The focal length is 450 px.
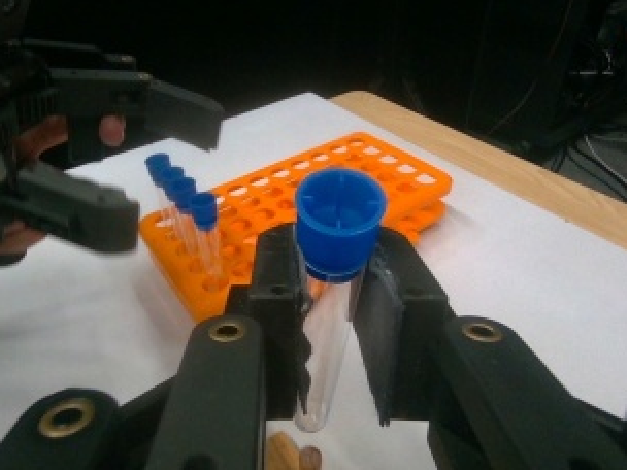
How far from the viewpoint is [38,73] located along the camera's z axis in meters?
0.19

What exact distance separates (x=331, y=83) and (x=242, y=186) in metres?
1.22

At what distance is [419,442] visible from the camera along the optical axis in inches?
10.25

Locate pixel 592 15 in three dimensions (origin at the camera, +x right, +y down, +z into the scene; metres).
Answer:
(0.959, -0.757, 1.606)

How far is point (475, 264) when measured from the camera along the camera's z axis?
37.4 cm

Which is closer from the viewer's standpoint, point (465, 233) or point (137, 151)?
point (465, 233)

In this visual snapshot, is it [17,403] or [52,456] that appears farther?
[17,403]

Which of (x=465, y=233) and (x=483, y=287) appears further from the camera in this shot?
(x=465, y=233)

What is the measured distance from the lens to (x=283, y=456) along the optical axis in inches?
9.44

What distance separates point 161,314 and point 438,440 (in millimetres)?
300

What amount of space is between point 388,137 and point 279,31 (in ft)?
2.76

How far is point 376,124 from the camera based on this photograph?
61.4 centimetres

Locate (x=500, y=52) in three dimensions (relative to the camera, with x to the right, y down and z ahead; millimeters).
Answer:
(582, -572, 1443)

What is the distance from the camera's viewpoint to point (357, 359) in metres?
0.30

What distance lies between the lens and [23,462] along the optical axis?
0.147 feet

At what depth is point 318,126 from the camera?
578mm

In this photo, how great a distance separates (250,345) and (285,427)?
0.23 metres

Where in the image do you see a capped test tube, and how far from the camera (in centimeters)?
(333,291), 7.7 centimeters
